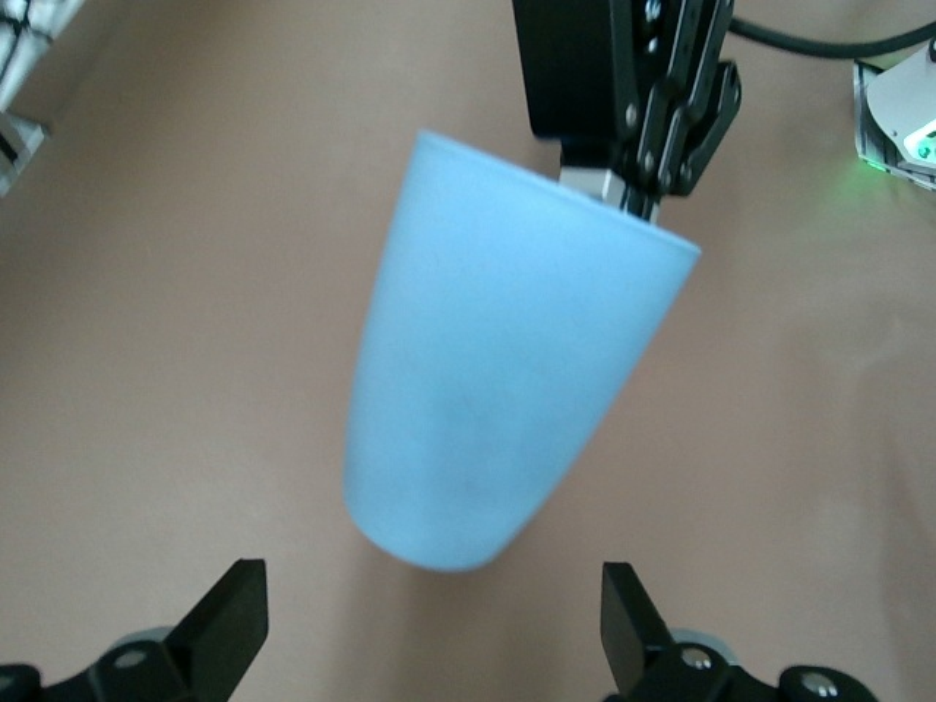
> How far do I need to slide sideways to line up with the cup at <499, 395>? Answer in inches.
0.7 inches to the right
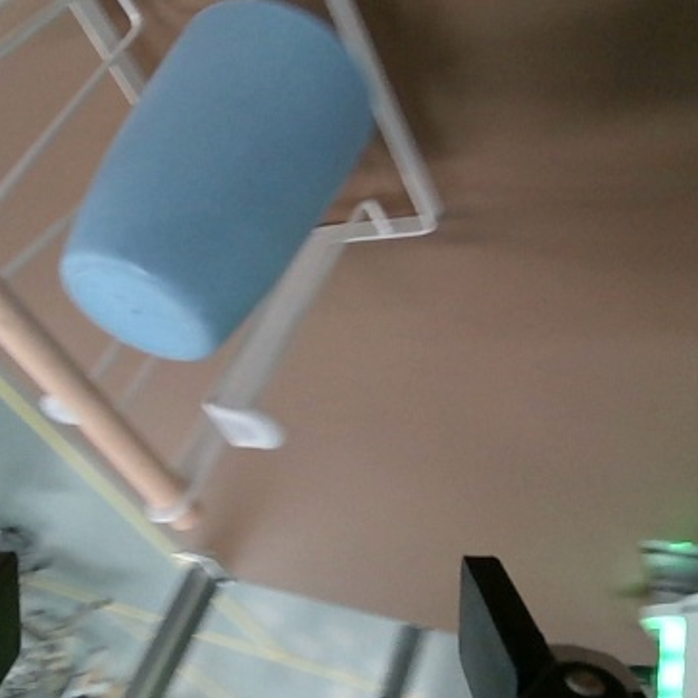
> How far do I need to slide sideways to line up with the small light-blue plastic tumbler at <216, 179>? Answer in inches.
0.4 inches to the left
